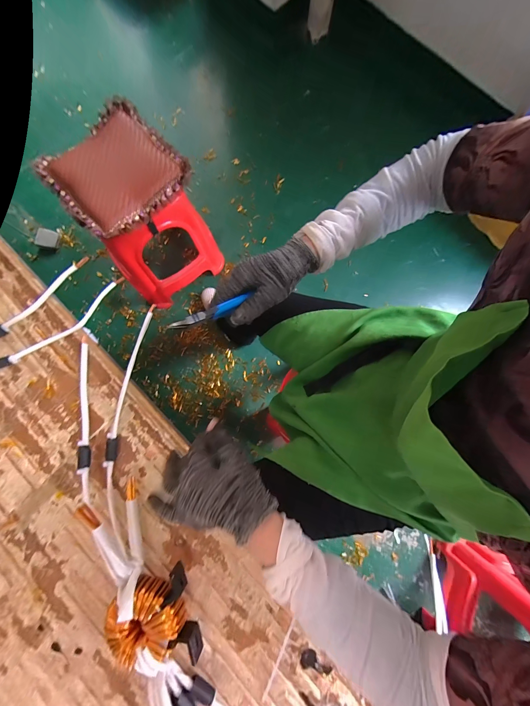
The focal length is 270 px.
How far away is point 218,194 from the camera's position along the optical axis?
1.256 metres

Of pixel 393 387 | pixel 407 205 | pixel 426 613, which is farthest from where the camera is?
pixel 426 613

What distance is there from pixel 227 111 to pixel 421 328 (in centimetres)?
165.1

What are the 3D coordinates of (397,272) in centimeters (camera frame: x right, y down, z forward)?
(61.8, -37.7, 126.7)

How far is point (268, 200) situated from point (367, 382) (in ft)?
3.864

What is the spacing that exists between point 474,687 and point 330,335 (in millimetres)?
448

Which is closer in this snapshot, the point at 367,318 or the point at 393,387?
the point at 393,387

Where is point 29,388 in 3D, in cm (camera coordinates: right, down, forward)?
(-35.5, 5.4, 41.1)

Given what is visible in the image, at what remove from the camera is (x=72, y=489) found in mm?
388

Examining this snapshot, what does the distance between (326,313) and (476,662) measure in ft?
1.570

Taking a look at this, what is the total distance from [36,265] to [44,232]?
5.87 inches

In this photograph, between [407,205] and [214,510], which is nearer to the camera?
[214,510]

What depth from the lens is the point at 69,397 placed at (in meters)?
0.412

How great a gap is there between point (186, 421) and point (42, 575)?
0.721 meters

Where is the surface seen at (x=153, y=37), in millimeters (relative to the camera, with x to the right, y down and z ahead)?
(-594, -1680, 1450)

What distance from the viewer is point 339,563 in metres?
0.292

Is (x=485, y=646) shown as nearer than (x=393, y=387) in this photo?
Yes

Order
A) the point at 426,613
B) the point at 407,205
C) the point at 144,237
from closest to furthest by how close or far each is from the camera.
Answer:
1. the point at 407,205
2. the point at 144,237
3. the point at 426,613

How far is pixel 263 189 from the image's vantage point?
4.216 feet

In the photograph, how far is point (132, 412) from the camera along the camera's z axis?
408 mm

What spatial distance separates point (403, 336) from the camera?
0.451 metres

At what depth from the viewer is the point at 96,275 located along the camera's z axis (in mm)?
1191

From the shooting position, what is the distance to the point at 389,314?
0.518m
